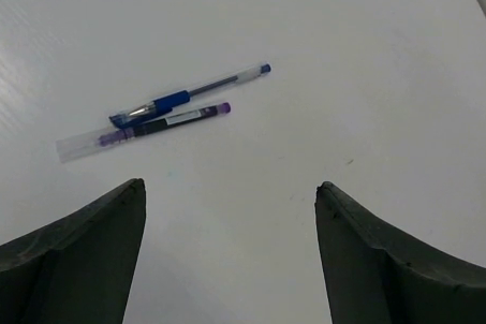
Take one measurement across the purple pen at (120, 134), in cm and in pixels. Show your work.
Actual size ≈ 13.9 cm
Endpoints: (57, 152), (228, 104)
Size in pixels = √((228 - 57)² + (152 - 104)²) = 178 px
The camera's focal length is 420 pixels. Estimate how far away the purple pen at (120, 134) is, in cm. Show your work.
Depth = focal length · actual size / size in pixels = 420 · 13.9 / 178 = 32.8 cm
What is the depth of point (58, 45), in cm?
30.5
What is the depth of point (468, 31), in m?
0.527
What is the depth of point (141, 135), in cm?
32.6
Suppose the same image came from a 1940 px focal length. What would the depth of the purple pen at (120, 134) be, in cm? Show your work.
Depth = focal length · actual size / size in pixels = 1940 · 13.9 / 178 = 151.5 cm
